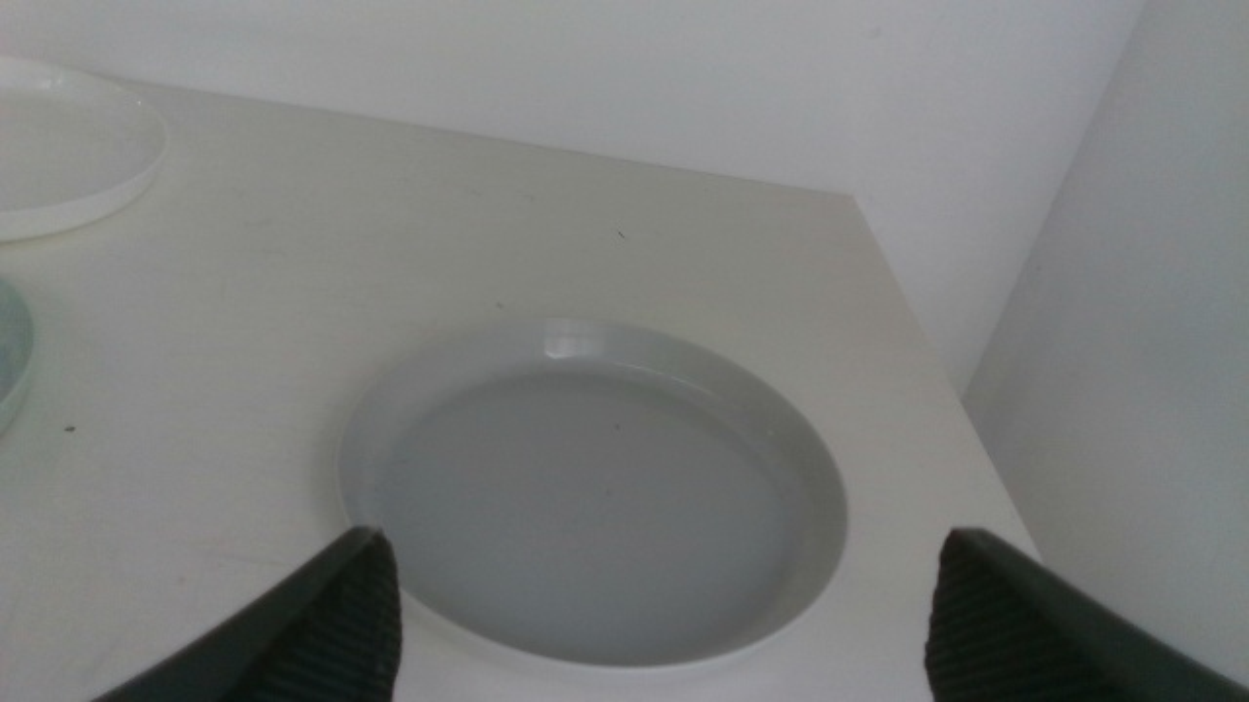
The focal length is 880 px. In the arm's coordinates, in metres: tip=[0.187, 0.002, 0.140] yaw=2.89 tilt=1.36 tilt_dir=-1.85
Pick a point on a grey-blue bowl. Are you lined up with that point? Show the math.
Grey-blue bowl: at (596, 496)
Spot straight below the gripper: below the image
Offset right in the image: about 0.003 m
Offset up in the image: about 0.171 m
Image right, in the arm's axes = (cos(yaw), sin(yaw)) = (cos(2.89), sin(2.89)) = (-0.969, 0.249)
Image up, in the arm's axes = (-sin(yaw), cos(yaw)) = (-0.249, -0.969)
Move = offset right * image right + offset up * image up = 0.003 * (-0.969, 0.249) + 0.171 * (-0.249, -0.969) = (-0.045, -0.165) m
Goal = tip + move = (0.187, 0.002) + (-0.045, -0.165) = (0.142, -0.163) m
Distance to move = sqrt((-0.045)^2 + (-0.165)^2) = 0.171 m
Lined up (within 0.02 m)? 0.171 >= 0.02, so no
